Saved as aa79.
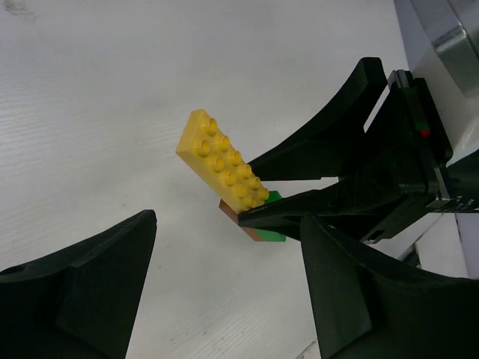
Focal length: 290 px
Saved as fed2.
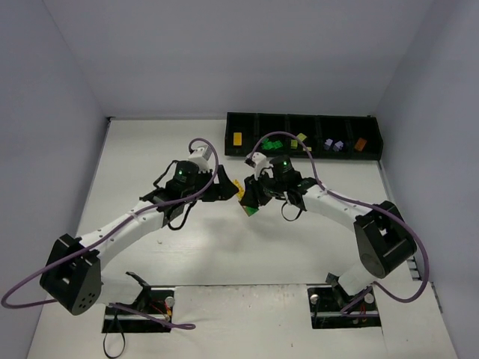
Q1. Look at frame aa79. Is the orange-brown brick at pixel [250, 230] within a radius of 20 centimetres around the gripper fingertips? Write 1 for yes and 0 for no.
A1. 1

